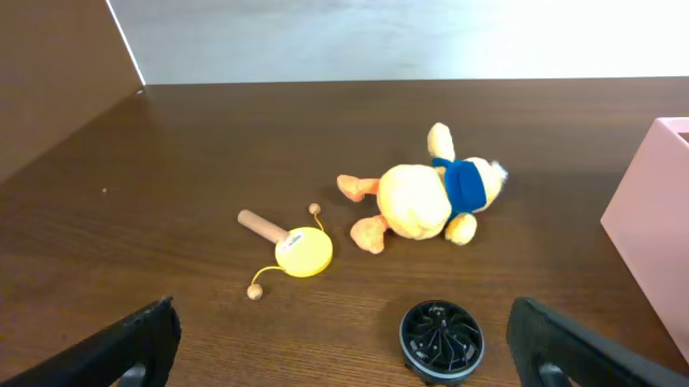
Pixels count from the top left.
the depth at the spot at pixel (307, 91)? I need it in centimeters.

I'd estimate 59.7 cm.

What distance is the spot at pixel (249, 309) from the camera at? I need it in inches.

About 10.8 in.

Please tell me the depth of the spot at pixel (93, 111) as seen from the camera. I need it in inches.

About 23.2 in.

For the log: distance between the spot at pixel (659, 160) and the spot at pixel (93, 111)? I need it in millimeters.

Roughly 748 mm.

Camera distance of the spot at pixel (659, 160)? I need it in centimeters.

About 24.1 cm from the camera.

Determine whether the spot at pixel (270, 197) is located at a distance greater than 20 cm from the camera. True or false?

True.

